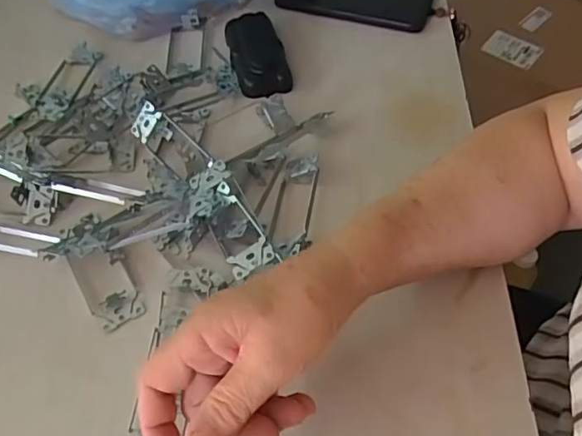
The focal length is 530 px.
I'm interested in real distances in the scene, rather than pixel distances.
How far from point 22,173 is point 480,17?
100.8 centimetres

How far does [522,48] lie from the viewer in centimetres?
107.4

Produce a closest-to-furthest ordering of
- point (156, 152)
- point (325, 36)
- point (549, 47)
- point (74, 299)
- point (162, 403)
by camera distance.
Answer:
1. point (162, 403)
2. point (74, 299)
3. point (156, 152)
4. point (325, 36)
5. point (549, 47)

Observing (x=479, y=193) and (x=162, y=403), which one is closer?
(x=162, y=403)

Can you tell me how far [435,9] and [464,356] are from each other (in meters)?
0.39

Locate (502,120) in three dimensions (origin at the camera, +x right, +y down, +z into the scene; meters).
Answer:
(0.161, -0.074, 0.404)

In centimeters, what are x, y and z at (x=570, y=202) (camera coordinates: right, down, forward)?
(21.0, -1.2, 39.7)

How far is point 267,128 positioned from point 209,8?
0.592 feet

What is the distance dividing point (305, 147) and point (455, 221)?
0.16 m

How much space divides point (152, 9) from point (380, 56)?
0.24 metres

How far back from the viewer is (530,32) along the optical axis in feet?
3.58

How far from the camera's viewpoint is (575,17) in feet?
3.56

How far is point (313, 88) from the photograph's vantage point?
530 millimetres

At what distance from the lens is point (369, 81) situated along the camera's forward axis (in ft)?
1.74

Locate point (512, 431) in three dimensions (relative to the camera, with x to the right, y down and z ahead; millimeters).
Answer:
(144, 138, 343)

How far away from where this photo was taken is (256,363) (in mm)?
274

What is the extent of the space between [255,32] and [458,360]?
36.6cm

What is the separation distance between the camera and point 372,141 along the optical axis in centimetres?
47.9

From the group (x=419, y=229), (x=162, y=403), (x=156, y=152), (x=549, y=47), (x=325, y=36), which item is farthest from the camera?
(x=549, y=47)

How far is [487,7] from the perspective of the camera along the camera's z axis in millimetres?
1137

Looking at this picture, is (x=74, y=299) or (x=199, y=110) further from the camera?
(x=199, y=110)

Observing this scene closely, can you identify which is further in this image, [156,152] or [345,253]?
[156,152]

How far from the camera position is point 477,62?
1048 mm
